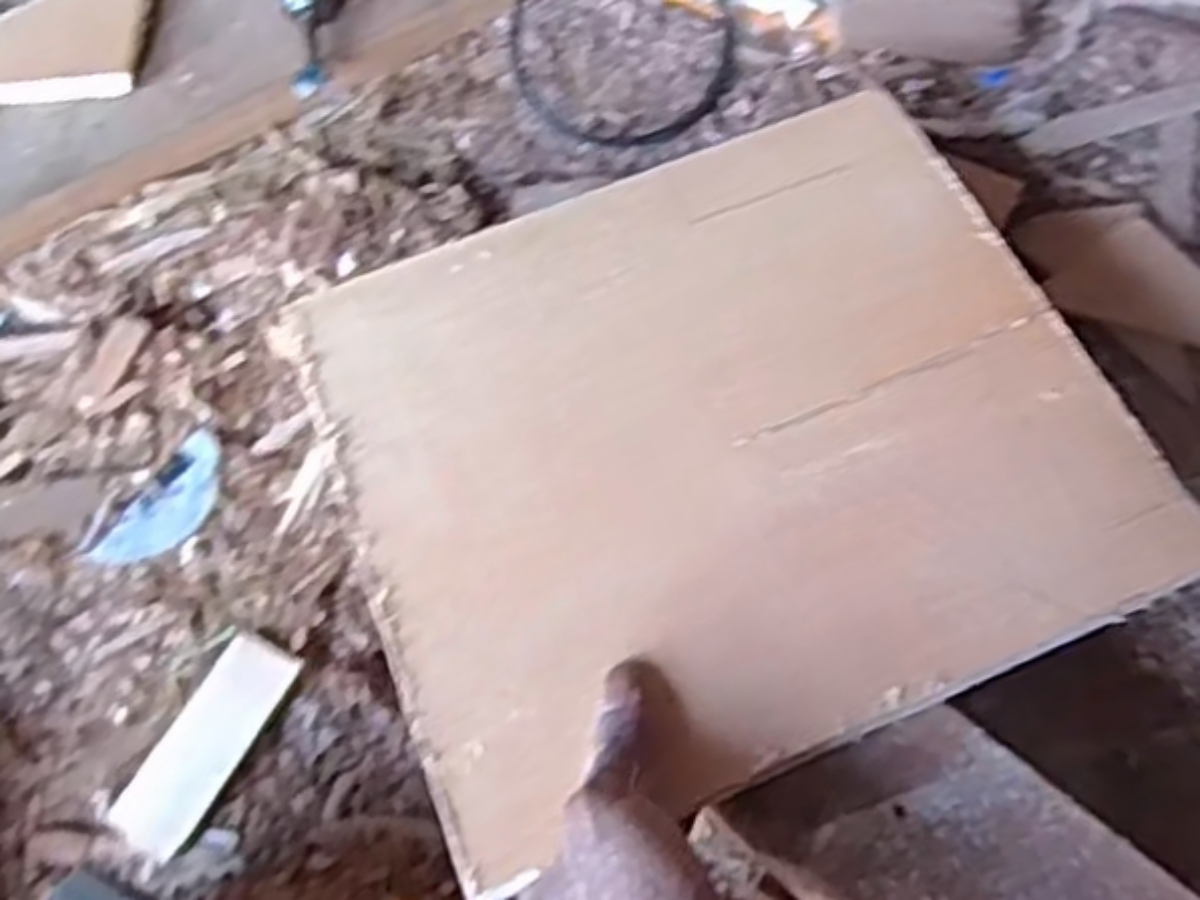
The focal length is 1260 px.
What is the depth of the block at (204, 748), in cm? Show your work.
Opposite edges: (278, 647), (132, 851)
Real size ≈ 11.1 cm
Size in pixels = √((278 - 132)² + (851 - 647)²) = 251 px
Depth = focal length × real size / size in pixels = 1260 × 11.1 / 251 = 55.7 cm
